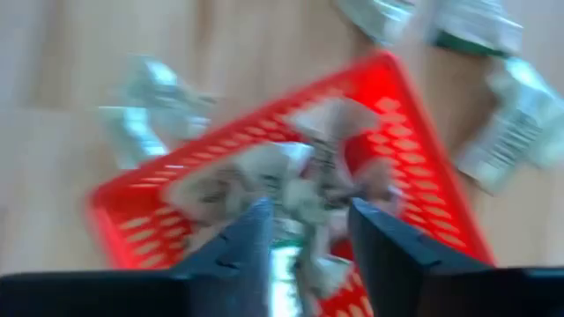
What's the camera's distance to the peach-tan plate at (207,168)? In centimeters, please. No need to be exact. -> I can't find the peach-tan plate in this picture.
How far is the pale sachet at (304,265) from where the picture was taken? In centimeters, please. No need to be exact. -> 15 cm
